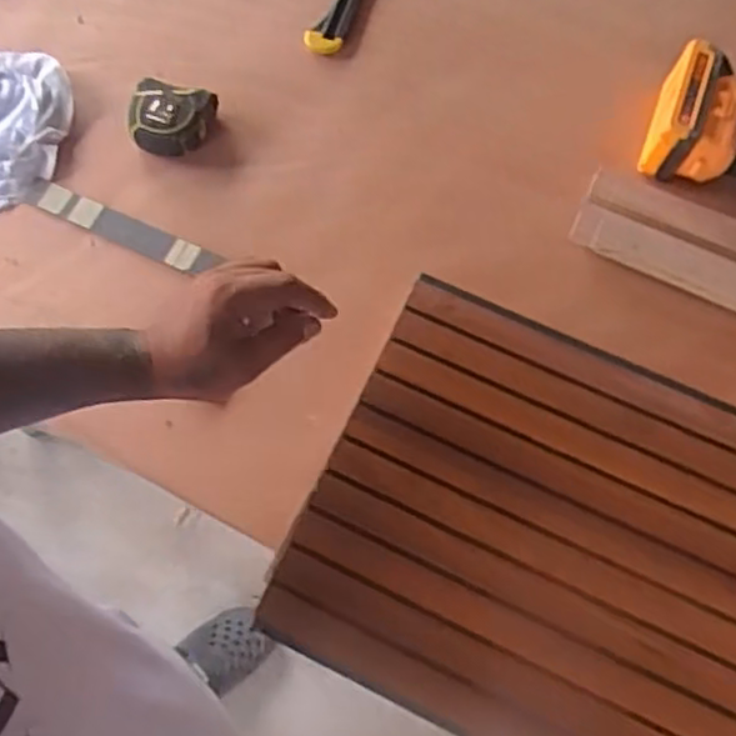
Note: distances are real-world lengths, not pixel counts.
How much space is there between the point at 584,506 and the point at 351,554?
0.585ft

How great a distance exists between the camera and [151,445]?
70.1 centimetres

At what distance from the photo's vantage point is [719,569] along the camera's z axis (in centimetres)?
62.5

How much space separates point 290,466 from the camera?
0.706 metres

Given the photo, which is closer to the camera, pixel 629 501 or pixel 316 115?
pixel 629 501

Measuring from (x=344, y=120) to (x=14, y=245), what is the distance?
0.336 metres

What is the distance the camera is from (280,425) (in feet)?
2.326

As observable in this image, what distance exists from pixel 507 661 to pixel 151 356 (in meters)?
0.329

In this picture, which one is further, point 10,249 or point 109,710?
point 10,249

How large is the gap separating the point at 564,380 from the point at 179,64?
1.639ft

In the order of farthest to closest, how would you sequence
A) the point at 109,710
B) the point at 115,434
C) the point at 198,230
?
1. the point at 198,230
2. the point at 115,434
3. the point at 109,710

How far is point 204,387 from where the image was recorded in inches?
22.99

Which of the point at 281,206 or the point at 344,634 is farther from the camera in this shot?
the point at 281,206

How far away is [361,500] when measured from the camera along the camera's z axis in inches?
25.29

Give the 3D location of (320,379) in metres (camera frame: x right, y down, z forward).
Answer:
(-0.041, 0.009, 0.709)

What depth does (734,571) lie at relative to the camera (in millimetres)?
623

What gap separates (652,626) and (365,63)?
586 millimetres

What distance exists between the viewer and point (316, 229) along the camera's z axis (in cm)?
76.2

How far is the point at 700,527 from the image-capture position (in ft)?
2.082

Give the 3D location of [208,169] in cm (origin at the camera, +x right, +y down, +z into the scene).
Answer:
(-15.4, -19.2, 79.0)

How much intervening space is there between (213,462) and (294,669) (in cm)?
86.4

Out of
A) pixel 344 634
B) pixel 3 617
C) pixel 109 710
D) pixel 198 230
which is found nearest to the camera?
pixel 3 617

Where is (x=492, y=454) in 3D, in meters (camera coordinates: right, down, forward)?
(0.096, 0.066, 0.650)
